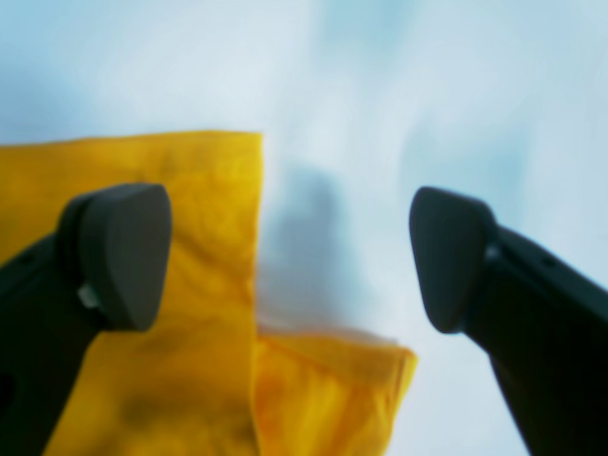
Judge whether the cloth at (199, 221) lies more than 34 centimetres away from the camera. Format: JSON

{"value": false}

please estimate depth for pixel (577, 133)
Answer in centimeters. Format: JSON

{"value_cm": 18}

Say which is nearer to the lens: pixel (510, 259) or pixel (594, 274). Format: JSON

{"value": "pixel (510, 259)"}

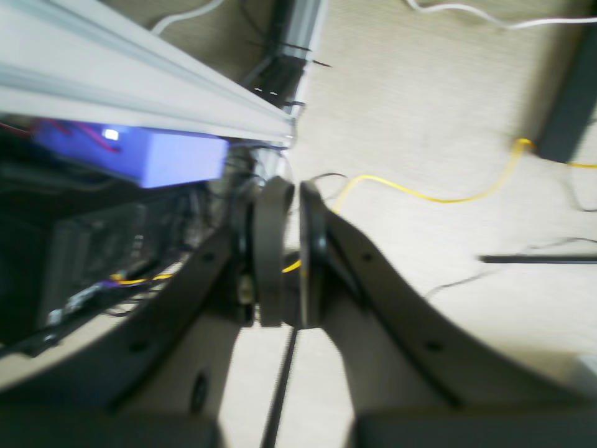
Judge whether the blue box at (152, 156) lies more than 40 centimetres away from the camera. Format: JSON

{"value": false}

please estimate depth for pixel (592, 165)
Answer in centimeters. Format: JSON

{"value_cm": 80}

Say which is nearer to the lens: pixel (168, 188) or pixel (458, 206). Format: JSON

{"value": "pixel (168, 188)"}

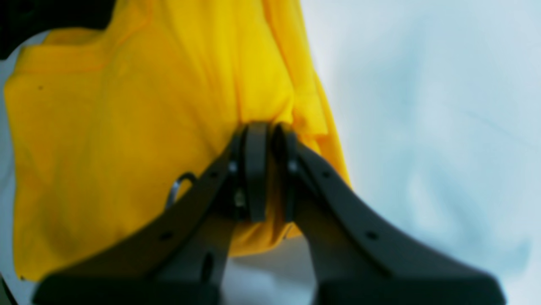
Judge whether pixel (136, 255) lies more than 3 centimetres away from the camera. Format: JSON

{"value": true}

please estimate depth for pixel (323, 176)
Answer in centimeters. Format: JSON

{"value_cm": 8}

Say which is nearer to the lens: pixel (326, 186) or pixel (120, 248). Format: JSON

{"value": "pixel (120, 248)"}

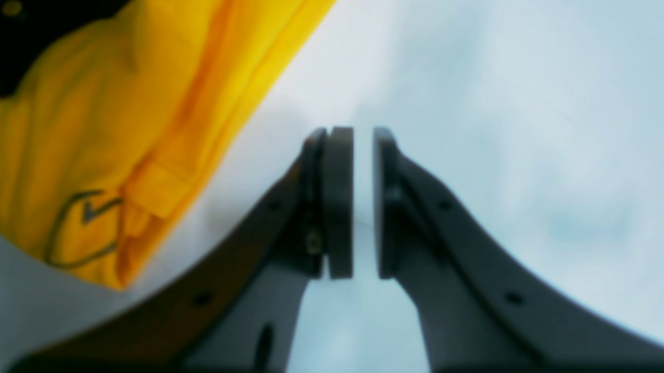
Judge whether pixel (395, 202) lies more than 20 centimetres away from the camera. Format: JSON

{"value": false}

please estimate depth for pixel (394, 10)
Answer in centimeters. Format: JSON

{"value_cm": 18}

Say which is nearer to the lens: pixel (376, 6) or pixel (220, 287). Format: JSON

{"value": "pixel (220, 287)"}

